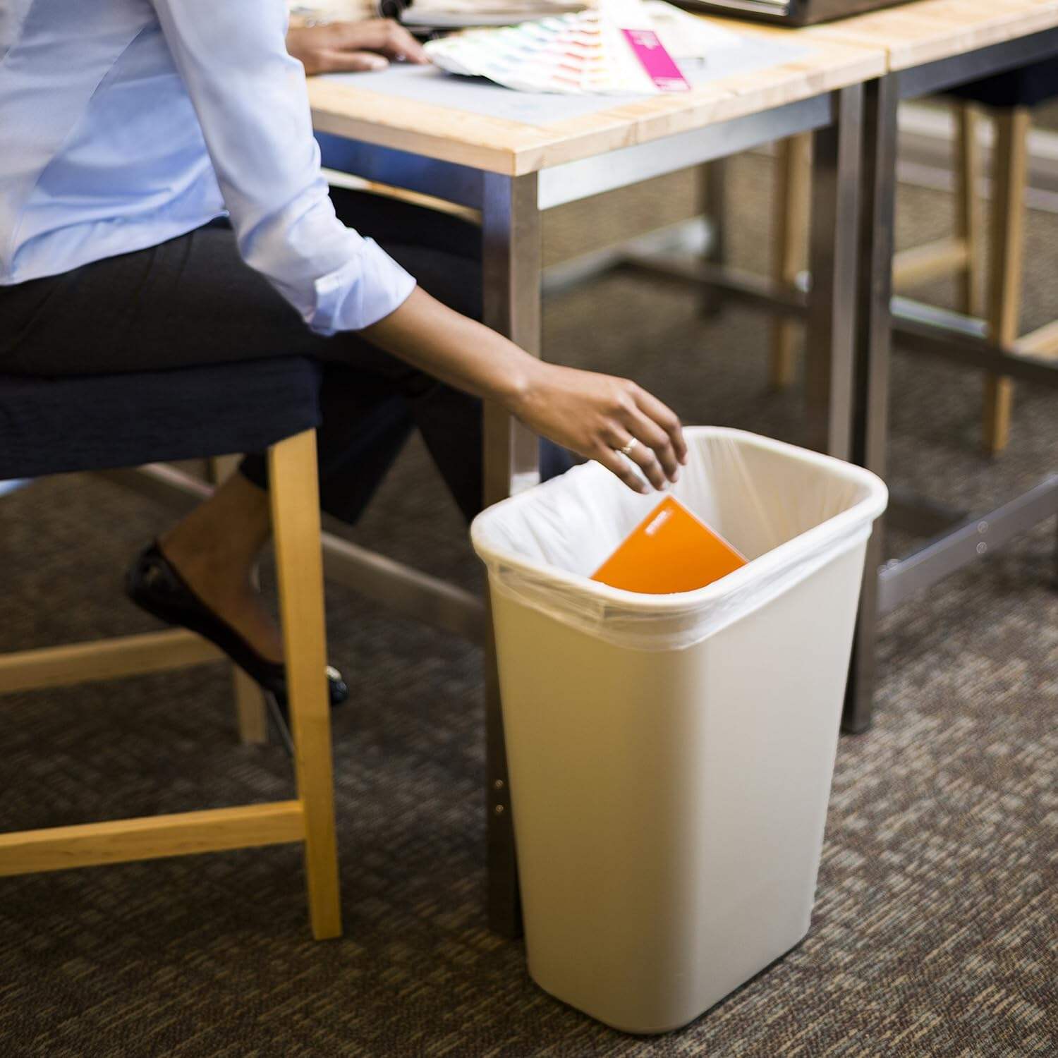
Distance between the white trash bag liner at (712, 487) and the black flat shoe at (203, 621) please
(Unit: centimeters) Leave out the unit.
57.1
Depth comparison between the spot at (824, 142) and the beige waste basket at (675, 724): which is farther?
spot at (824, 142)
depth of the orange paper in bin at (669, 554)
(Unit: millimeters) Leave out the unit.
2105
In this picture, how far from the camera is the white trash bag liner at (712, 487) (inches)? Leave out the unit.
87.8
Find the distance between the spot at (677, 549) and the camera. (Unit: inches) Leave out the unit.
82.8
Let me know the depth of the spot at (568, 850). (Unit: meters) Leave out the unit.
2.081
